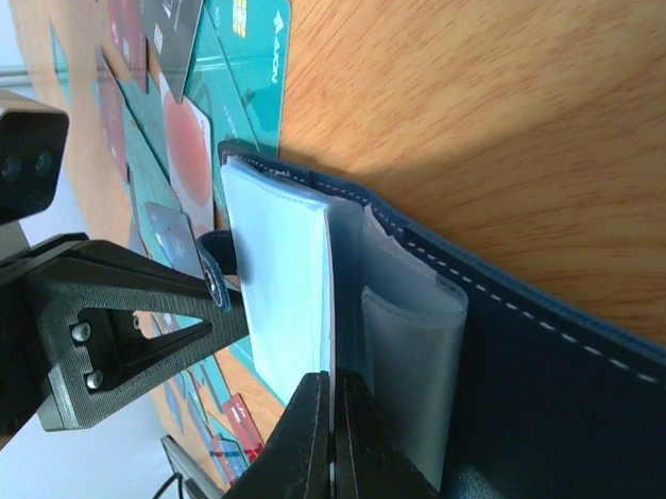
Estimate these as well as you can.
The distance from the camera to point (160, 362) is 16.7 centimeters.
By my estimate, point (365, 71) is 9.2 centimeters from the camera.
The estimated depth of point (394, 157) from the camera is 9.4 centimeters.
The 3D distance between point (365, 71) and point (578, 229) comes to 5.5 centimeters.
Seen from the camera, point (578, 229) lies at a depth of 6.7 centimeters.
In camera coordinates, point (376, 210) has a depth of 10.0 centimeters.
The distance between the lens and point (356, 62) is 9.4 centimeters.
